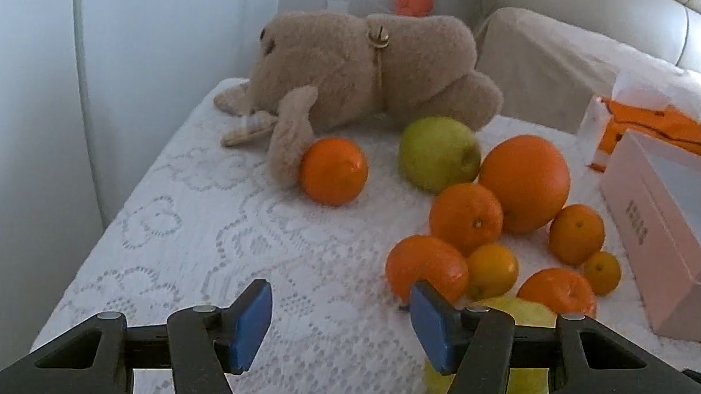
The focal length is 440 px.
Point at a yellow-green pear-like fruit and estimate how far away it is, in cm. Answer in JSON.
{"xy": [529, 387], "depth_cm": 14.3}
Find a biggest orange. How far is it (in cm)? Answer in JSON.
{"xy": [524, 176], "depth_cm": 27.5}
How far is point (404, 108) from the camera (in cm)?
36.8
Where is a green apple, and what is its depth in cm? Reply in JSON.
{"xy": [438, 153], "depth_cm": 30.4}
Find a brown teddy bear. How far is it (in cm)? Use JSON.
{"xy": [373, 74], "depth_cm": 34.0}
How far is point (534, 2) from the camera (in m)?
1.315
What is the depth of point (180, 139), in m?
0.343
